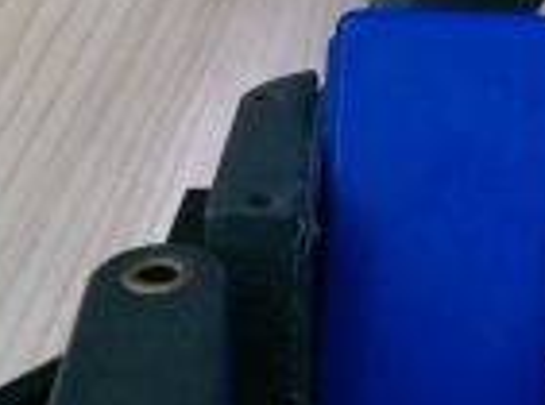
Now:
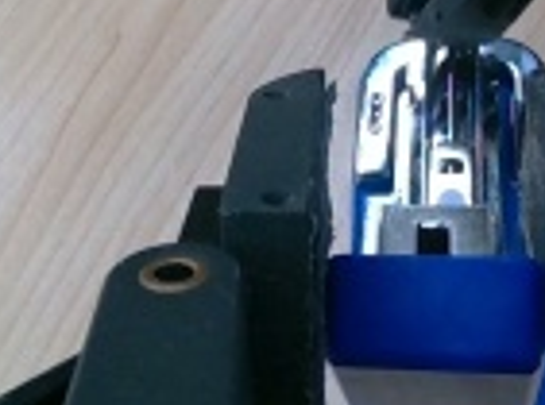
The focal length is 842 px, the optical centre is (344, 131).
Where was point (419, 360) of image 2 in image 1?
moved
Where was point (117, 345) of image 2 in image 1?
on the gripper
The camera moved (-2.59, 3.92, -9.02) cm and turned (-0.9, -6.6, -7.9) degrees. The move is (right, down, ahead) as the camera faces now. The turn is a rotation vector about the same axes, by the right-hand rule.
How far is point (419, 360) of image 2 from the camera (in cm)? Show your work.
Same point in image 1: it moved, so can't triangulate
Estimated depth ≈ 8.2 cm
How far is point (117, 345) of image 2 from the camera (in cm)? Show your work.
Same point in image 1: it moves with the camera, so can't triangulate
Estimated depth ≈ 6.1 cm
